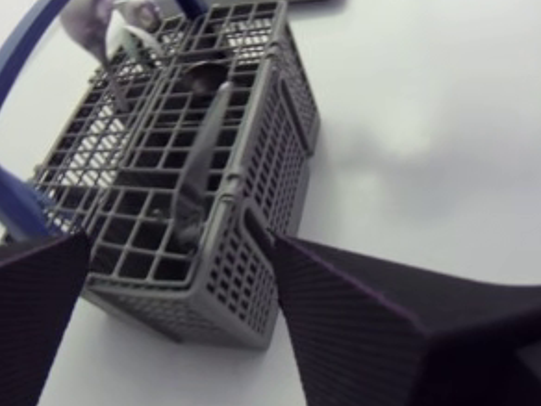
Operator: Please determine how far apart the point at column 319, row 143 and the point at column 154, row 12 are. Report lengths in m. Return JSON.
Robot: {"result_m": 0.175}
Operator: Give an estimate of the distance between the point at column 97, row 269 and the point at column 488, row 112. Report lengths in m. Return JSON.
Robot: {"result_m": 0.312}
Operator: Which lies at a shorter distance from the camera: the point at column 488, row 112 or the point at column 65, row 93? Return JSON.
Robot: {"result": "point at column 488, row 112"}
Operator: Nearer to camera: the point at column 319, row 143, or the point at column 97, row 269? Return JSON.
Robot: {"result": "point at column 97, row 269"}
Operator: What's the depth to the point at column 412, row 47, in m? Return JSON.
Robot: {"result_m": 0.379}
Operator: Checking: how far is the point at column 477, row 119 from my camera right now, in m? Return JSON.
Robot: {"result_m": 0.314}
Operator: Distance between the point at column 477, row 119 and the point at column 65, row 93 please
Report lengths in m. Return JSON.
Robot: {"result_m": 0.528}
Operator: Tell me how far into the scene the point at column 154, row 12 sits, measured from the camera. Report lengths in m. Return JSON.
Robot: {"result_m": 0.300}
